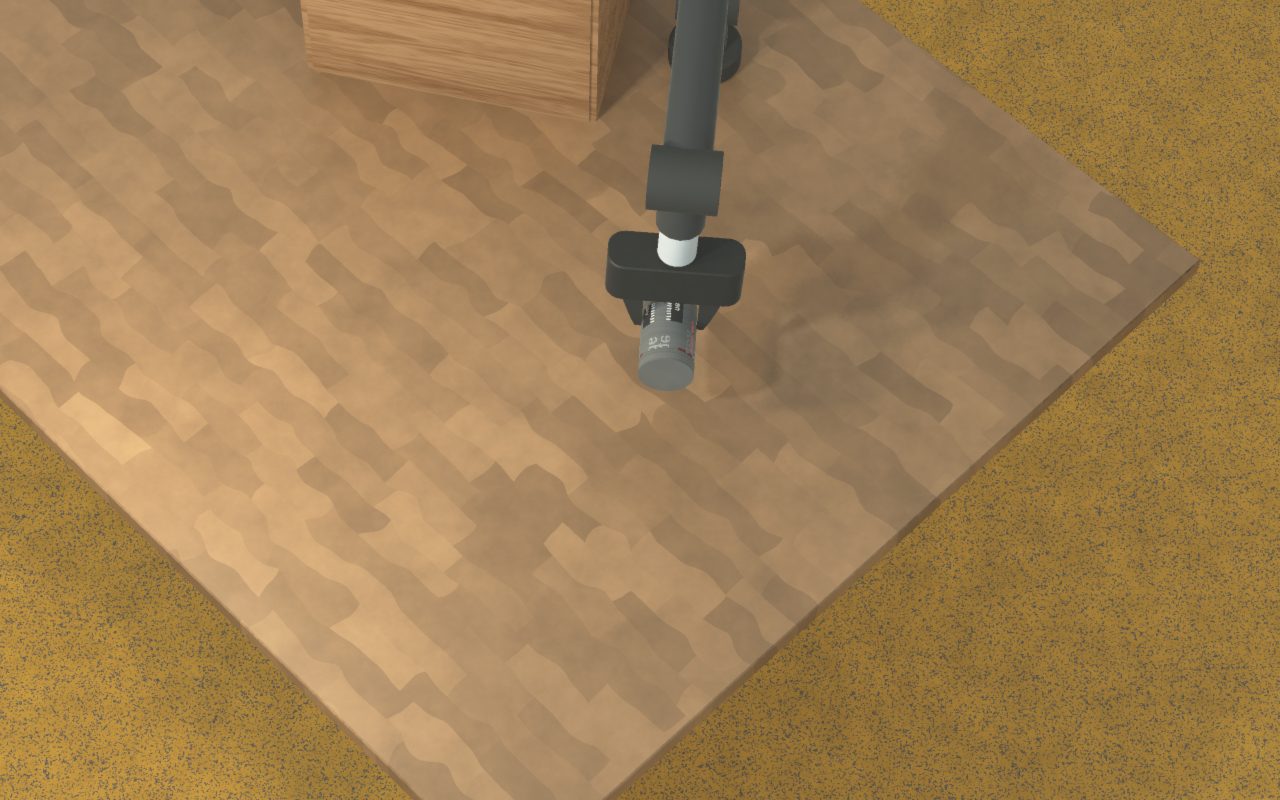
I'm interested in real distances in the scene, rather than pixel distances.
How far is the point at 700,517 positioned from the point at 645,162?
0.504 metres

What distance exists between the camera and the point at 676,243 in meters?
3.088

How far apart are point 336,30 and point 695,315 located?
0.617m

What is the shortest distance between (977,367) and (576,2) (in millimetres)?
637

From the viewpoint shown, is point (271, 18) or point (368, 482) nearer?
point (368, 482)

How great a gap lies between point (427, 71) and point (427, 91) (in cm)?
4.0

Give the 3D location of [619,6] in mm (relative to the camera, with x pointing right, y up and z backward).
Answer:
(-25, 489, -3561)

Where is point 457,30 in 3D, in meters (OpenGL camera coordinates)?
(-0.220, 0.445, -3.454)

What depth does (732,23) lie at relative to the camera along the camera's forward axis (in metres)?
3.494

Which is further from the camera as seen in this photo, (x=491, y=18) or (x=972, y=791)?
(x=972, y=791)

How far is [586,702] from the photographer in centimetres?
313.1

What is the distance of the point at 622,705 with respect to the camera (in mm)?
3131

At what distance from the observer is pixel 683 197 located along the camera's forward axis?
9.854 feet

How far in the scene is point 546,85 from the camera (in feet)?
11.508

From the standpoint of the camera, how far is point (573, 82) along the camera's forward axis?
11.454 ft

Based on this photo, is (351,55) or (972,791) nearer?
(351,55)

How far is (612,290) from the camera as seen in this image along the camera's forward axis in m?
3.161
